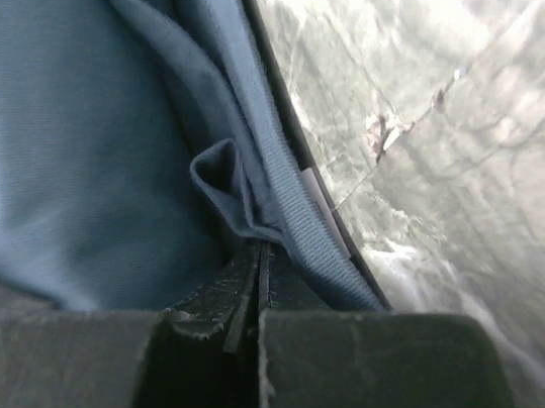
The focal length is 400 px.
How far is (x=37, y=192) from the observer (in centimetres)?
10.5

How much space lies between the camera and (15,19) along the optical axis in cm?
10.8

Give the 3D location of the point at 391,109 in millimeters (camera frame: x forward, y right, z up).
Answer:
(64, 19, 15)

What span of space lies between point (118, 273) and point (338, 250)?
0.201ft

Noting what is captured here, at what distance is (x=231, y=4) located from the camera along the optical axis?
0.340 feet

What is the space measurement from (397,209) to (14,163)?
9.7 centimetres

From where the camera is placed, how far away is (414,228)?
0.07 m

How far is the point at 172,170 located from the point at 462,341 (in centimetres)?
11.6

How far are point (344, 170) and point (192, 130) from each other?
0.07 metres

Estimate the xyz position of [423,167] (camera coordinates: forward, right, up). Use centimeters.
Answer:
(6.2, 2.4, 0.6)

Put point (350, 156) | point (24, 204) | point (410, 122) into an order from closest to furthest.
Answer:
point (410, 122)
point (350, 156)
point (24, 204)

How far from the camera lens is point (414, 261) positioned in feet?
0.24

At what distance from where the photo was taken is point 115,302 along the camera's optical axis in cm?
11.0

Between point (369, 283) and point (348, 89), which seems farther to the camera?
point (369, 283)

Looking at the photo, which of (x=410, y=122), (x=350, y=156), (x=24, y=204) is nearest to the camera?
(x=410, y=122)

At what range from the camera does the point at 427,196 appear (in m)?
0.06

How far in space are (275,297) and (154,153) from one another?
6.9cm

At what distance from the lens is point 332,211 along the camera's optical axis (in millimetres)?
100

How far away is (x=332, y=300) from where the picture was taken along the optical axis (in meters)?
0.10

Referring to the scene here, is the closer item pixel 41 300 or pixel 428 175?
pixel 428 175

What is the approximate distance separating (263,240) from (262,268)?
1.9 cm

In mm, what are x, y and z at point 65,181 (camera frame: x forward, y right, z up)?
(109, -57, 6)

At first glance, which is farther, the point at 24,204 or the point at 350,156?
the point at 24,204
